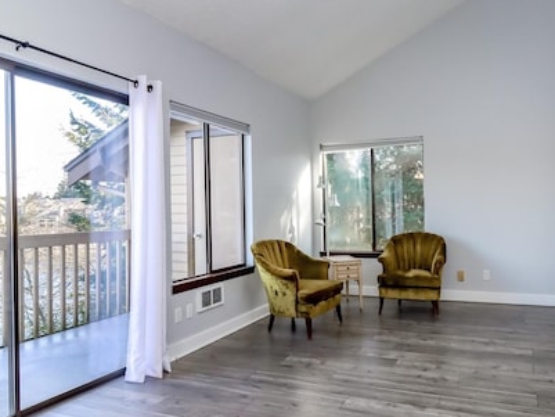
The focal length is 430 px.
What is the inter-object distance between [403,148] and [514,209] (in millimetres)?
1589

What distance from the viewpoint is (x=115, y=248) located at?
11.4 ft

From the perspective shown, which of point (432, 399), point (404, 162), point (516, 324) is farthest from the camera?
point (404, 162)

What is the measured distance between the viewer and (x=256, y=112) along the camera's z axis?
16.1 feet

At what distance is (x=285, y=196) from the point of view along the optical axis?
18.0 ft

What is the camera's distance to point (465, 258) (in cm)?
512

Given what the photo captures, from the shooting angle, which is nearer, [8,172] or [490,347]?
[8,172]

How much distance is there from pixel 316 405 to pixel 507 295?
11.2 feet

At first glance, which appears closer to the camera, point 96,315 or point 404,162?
point 96,315

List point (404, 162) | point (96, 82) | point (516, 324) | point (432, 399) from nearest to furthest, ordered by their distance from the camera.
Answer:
point (432, 399) < point (96, 82) < point (516, 324) < point (404, 162)

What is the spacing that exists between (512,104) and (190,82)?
3689 millimetres

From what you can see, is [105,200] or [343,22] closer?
[105,200]

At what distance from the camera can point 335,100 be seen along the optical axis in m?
5.94

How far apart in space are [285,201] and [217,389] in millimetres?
2888

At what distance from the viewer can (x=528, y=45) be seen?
480cm

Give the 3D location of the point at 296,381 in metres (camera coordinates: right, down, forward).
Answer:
(0.15, 1.22, 3.00)

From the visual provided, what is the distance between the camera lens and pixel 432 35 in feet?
17.4

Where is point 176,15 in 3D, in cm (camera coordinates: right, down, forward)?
(-78, -152, 358)

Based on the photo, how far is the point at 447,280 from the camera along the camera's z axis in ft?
17.1

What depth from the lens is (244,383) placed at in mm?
3049

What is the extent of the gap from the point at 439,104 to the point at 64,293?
4530 millimetres

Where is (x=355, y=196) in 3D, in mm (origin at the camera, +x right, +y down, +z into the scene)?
(1100, -170, 5930)

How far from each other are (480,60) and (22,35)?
466 cm
